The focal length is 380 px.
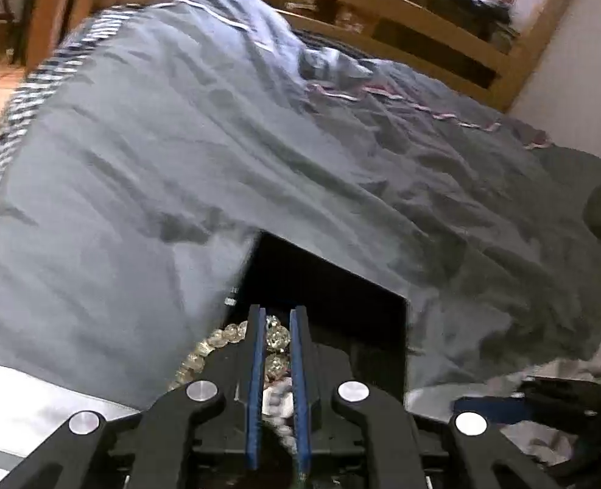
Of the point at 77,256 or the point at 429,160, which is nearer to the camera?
the point at 77,256

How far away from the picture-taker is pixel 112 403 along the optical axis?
0.163m

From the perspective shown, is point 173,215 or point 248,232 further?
point 248,232

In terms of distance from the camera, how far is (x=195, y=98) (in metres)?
0.339

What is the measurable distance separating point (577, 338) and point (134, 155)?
0.561 metres

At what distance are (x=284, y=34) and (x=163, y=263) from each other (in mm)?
483

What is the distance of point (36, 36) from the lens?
16.20 inches

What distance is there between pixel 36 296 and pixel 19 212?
65 millimetres

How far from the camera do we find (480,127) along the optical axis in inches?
27.74

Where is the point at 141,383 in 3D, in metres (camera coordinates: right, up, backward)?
(-0.085, -0.076, -0.182)

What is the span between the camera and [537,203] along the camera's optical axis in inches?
21.99

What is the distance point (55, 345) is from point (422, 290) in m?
0.317

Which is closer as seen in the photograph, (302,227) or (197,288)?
(197,288)

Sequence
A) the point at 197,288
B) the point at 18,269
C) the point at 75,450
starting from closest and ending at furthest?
the point at 75,450, the point at 18,269, the point at 197,288

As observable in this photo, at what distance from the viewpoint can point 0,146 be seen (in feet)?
1.114

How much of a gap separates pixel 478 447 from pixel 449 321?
304mm

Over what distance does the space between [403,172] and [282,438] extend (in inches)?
13.44

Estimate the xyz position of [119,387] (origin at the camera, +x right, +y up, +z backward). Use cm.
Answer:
(-9.4, -7.6, -17.1)

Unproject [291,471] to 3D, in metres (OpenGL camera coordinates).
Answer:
(-0.003, -0.137, -0.198)

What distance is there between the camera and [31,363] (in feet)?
0.480

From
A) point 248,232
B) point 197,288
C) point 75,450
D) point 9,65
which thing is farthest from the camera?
point 9,65

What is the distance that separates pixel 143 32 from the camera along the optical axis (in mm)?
346

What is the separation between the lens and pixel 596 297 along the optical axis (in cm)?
43.8
